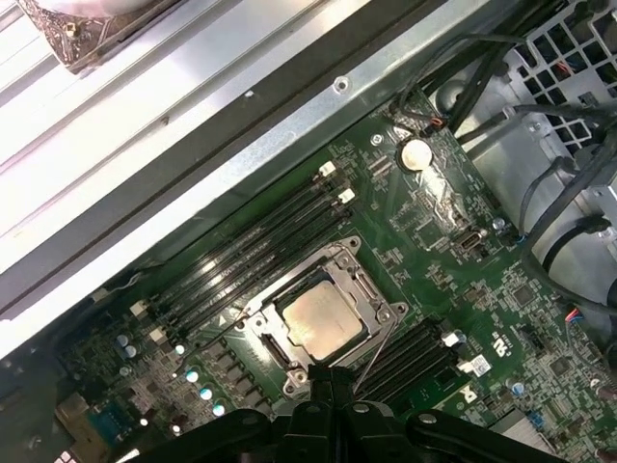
The distance between the camera and point column 565, row 201 comes out to 0.200 m.
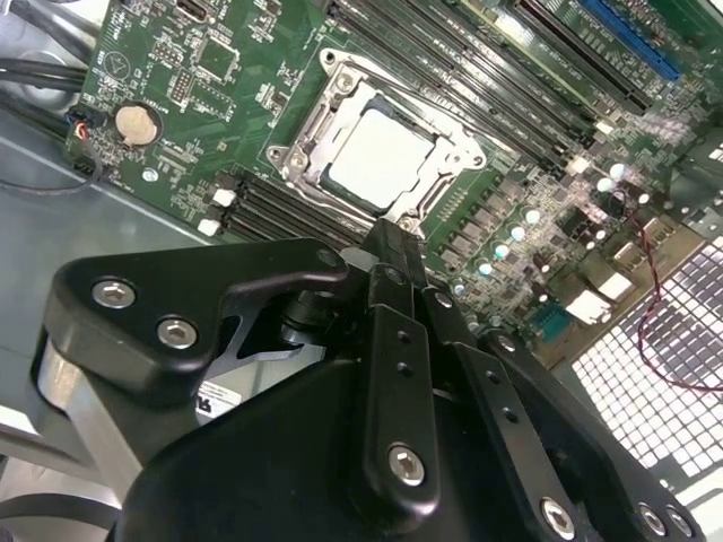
The distance between the camera and point column 235, row 19 comes out to 0.209 m.
